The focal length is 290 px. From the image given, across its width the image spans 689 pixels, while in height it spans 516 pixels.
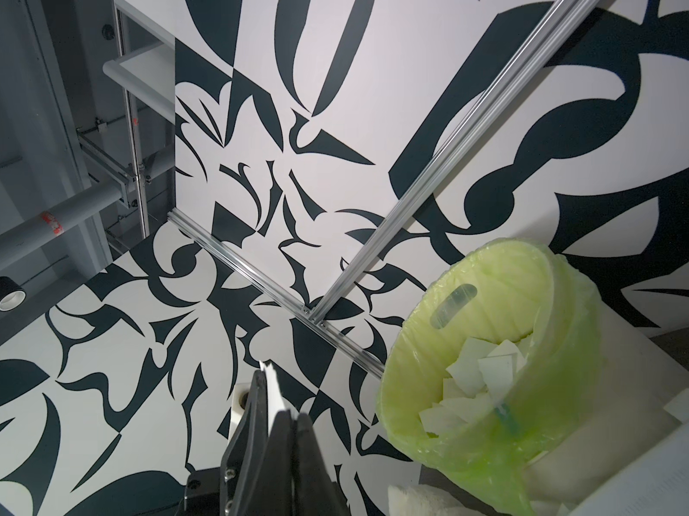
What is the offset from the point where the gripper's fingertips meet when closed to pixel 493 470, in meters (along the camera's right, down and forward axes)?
(0.132, 0.110, 0.161)

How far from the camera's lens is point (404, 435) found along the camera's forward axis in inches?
13.22

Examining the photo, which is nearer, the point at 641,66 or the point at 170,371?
the point at 641,66

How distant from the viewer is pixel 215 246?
0.82m

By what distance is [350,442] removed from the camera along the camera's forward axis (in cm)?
73.7

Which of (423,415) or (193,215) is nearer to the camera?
(423,415)

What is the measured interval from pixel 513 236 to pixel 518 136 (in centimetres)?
15.7

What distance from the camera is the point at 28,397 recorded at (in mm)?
482

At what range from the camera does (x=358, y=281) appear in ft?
2.33

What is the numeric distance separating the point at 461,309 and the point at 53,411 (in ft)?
2.57

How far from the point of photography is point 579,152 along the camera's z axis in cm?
43.4

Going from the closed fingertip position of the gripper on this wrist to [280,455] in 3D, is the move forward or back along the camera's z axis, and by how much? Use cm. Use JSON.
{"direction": "back", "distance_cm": 2.3}

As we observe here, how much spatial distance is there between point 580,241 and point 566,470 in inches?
14.16

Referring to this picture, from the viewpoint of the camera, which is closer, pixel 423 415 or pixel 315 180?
pixel 423 415

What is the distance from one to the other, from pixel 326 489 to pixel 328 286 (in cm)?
69.9

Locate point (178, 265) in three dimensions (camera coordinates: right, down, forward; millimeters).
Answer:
(-474, 20, 764)

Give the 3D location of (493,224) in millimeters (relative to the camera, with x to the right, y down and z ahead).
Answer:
(244, -53, 530)

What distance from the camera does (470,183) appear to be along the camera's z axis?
503mm

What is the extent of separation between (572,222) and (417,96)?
289 millimetres

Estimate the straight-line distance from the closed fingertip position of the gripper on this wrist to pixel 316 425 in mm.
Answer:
715

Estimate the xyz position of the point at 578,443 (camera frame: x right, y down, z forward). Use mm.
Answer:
(170, 128, 241)

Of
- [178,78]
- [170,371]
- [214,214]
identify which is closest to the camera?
[178,78]

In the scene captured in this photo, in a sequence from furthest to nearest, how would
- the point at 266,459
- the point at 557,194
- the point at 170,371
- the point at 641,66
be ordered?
the point at 170,371 → the point at 557,194 → the point at 641,66 → the point at 266,459

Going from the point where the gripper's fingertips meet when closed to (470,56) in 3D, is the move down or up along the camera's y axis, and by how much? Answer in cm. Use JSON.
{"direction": "up", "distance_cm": 29.4}

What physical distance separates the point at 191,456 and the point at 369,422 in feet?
1.45

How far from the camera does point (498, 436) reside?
9.67 inches

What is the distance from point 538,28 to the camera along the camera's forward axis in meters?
0.36
